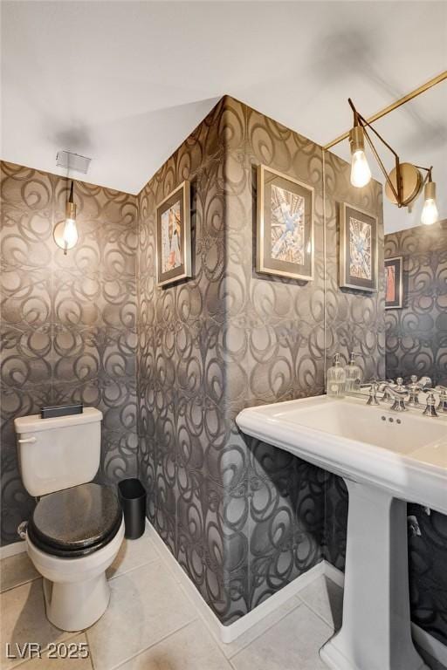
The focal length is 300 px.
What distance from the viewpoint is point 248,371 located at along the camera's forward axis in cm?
123

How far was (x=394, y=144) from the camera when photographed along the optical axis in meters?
1.28

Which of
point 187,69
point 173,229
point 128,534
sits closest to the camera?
point 187,69

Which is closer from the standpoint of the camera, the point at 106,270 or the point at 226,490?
the point at 226,490

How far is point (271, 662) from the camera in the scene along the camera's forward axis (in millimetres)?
1133

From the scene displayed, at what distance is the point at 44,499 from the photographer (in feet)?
4.80

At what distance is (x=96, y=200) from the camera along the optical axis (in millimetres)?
1962

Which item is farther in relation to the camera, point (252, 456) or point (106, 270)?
point (106, 270)

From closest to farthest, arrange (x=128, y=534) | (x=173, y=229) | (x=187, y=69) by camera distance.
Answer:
(x=187, y=69)
(x=173, y=229)
(x=128, y=534)

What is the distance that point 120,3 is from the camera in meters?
0.88

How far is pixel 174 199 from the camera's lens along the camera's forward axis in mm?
1538

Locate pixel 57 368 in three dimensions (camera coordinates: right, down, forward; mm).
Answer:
(-1020, 206, 1829)

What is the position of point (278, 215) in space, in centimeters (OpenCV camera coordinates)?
(24, -53, 131)

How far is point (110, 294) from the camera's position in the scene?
2.02 m

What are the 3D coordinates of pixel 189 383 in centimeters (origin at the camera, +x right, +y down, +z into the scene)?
(-17, 23, 144)

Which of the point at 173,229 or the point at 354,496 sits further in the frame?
the point at 173,229

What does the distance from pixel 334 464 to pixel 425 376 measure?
629mm

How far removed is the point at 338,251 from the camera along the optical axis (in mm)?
1528

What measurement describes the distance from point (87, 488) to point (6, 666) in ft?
2.09

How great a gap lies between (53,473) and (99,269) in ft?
4.08

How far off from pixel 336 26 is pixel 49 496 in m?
2.22

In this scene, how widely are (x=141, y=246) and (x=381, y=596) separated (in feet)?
6.99

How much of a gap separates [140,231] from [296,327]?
134cm
